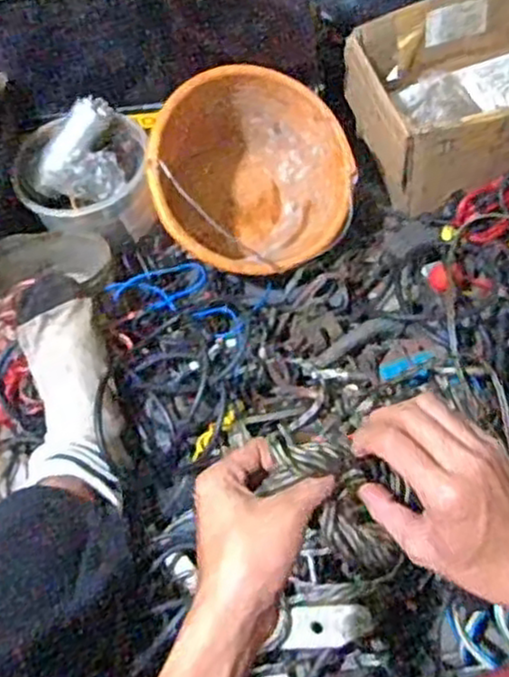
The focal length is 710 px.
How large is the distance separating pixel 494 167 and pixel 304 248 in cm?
26.0

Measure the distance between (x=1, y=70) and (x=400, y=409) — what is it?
2.181 feet

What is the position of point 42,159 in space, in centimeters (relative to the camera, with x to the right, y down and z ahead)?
(-26.0, -22.7, 86.8)

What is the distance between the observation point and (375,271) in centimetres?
91.1

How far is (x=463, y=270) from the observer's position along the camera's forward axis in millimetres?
887

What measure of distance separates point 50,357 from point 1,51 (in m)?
0.366

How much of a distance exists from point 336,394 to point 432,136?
0.311 m

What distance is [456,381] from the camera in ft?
2.609

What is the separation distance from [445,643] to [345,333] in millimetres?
316

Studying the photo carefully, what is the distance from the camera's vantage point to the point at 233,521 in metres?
0.446

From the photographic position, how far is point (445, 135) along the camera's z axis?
77.2 centimetres

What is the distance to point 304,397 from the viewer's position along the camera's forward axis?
760mm

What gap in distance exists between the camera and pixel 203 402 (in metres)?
0.810

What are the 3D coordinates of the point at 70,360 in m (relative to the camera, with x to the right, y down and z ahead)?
(-0.188, 0.016, 0.766)

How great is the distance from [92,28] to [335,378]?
49.9cm

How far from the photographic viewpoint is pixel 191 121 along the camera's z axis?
82.7 centimetres

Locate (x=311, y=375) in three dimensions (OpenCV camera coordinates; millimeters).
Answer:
(65, 35, 792)

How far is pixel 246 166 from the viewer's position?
964 mm
